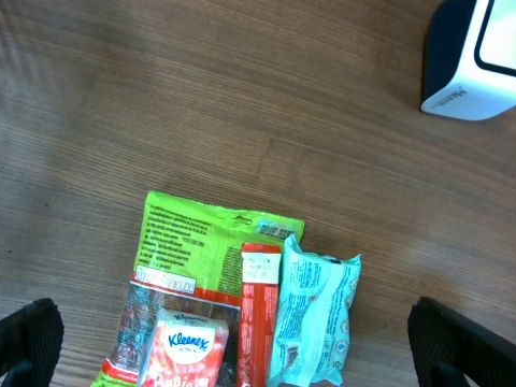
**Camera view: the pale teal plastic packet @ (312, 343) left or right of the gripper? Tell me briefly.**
Easy: right.

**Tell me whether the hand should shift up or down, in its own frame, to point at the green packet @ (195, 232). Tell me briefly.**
You'd move down.

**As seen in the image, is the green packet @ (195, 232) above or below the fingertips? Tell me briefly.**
The green packet @ (195, 232) appears above the fingertips in the image.

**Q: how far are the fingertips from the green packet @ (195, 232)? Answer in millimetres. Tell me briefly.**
Approximately 194 mm.

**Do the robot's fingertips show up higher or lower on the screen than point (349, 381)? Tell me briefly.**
In the photo, the robot's fingertips appear higher than point (349, 381).

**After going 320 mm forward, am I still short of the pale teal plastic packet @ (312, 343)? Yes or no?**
no

